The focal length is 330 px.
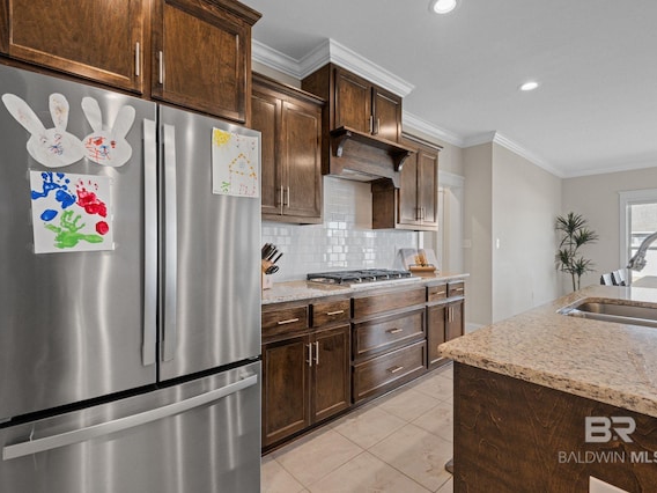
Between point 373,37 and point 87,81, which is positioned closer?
point 87,81

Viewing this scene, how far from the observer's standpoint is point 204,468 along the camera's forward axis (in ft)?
4.45

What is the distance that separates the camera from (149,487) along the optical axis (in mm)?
1214

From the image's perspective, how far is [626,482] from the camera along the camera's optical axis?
2.27ft

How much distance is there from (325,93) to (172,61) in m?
1.36

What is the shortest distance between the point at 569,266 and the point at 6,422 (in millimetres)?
7694

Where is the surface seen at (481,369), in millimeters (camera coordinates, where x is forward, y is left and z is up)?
(895, -419, -336)

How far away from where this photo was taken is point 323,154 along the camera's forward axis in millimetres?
2611

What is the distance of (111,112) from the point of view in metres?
1.16

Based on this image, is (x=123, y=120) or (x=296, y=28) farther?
(x=296, y=28)

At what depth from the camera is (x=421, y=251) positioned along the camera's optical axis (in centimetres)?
381

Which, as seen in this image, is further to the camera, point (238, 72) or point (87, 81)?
point (238, 72)

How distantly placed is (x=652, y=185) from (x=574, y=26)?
5255mm

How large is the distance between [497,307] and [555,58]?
2.98 m

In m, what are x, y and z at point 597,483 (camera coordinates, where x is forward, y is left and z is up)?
(0.72, -0.60, -0.52)

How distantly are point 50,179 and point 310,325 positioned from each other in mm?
1466

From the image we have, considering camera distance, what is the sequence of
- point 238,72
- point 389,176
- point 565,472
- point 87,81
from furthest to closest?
point 389,176
point 238,72
point 87,81
point 565,472

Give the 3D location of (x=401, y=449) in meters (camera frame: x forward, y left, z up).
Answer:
(1.99, -0.45, -1.23)

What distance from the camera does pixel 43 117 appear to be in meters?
1.04

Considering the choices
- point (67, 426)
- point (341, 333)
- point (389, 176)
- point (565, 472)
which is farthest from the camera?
point (389, 176)

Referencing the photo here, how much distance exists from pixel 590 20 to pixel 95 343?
336 centimetres

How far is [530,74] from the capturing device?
2933 mm

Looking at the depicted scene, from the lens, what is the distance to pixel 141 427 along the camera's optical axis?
1.20 metres
